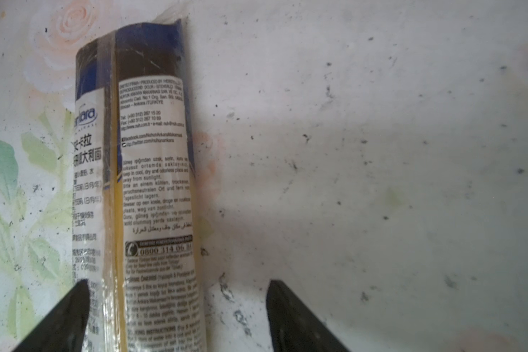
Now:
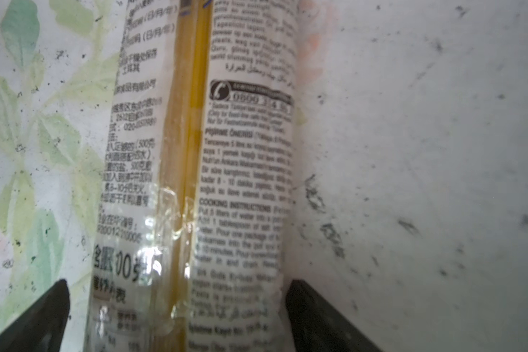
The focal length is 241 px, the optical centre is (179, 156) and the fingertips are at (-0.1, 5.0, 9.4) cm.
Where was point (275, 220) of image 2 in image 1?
[179, 336]
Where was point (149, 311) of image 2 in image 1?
out of view
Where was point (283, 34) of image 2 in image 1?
[174, 190]
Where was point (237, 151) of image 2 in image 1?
[147, 292]
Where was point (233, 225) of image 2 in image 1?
[150, 346]
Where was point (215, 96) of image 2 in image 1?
[128, 254]
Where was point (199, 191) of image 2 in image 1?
[126, 325]
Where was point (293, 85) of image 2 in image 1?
[188, 224]
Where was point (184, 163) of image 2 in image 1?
[115, 305]
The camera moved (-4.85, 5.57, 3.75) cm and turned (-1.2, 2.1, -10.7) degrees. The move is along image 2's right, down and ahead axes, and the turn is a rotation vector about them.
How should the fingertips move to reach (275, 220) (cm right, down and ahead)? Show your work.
Match in image 1: (179, 336)
Lens distortion: small
With the camera's turn undone = (179, 336) rotated by (1.2, -2.1, 10.7) degrees = (138, 325)
Shift in x = 138 - 275 = -137 px
Pixels from centre = 138 - 179 = -41 px
Depth = (focal length * move right - pixels from centre * move ahead) / shift = (241 * (-4.85) - (-41) * 3.75) / (-137) = (-1168.85 - (-153.75)) / (-137) = -1015.1 / (-137) = 7.4 cm
Right of the camera = (x - centre x) * depth / focal length = (275 - 179) * 7.4 / 241 = 2.9 cm
Down from the camera = (y - centre y) * depth / focal length = (220 - 156) * 7.4 / 241 = 2.0 cm
Offset = (right, down, depth) - fingertips = (2.9, 2.0, 7.4) - (-0.1, 5.0, 9.4) = (3.0, -3.0, -2.0) cm
If I closed now, would that point be between the fingertips? no
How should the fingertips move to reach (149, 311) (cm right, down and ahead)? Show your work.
Match in image 1: out of view, so can't triangulate
Estimated depth ~ 7.8 cm
Right of the camera ~ -1.0 cm
Down from the camera ~ 4.7 cm
Offset = (right, down, depth) - fingertips = (-1.0, 4.7, 7.8) - (-0.1, 5.0, 9.4) = (-0.9, -0.3, -1.6) cm
If I closed now, would that point be between the fingertips? maybe
